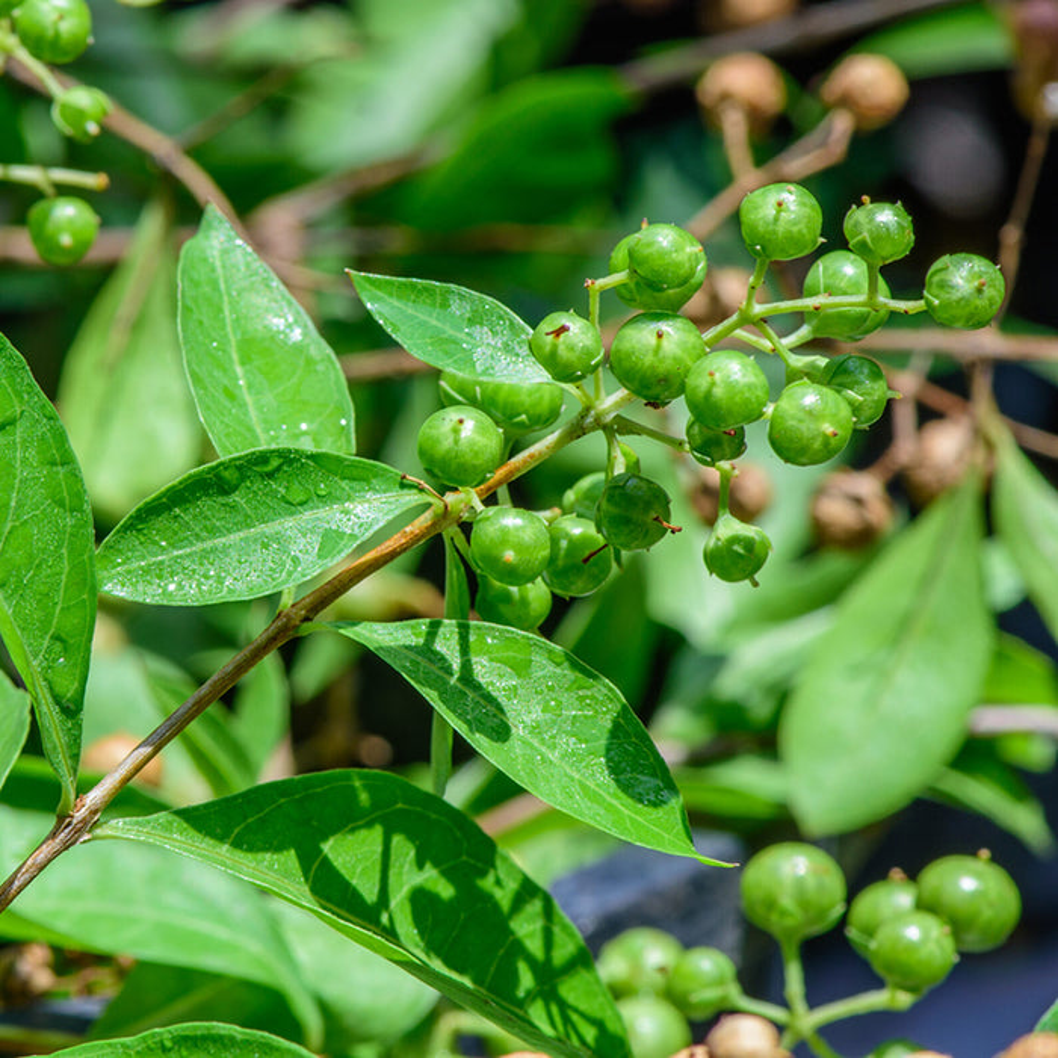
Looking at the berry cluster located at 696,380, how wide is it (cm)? 2.0
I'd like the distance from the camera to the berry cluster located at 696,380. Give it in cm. 12.1
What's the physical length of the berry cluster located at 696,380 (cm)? 3.6
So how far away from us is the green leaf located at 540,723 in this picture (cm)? 12.9
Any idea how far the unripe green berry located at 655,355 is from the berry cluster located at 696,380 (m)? 0.003
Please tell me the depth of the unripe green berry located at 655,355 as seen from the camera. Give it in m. 0.122
